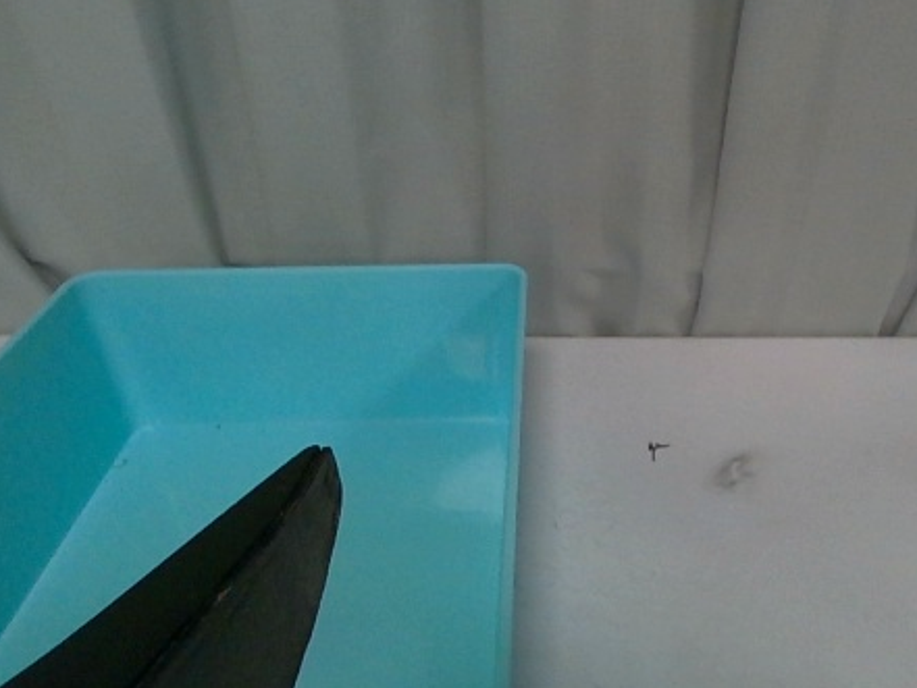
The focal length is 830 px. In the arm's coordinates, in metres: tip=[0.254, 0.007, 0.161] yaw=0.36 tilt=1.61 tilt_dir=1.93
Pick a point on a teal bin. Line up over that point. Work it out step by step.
Teal bin: pixel (514, 393)
Spot straight below the gripper: below the image
Error right in the image ≈ -0.037 m
Error up in the image ≈ 0.221 m
Image right, in the arm's axes = (cos(yaw), sin(yaw)) = (cos(0.36), sin(0.36)) = (0.936, 0.352)
Image up, in the arm's axes = (-sin(yaw), cos(yaw)) = (-0.352, 0.936)
Move = error right × image right + error up × image up = -0.037 × (0.936, 0.352) + 0.221 × (-0.352, 0.936) = (-0.112, 0.194) m
Goal = tip + move = (0.254, 0.007) + (-0.112, 0.194) = (0.142, 0.201) m
Distance to move = √((-0.112)² + 0.194²) = 0.224 m
Lined up to begin with (within 0.02 m)? 0.224 ≥ 0.02, so no
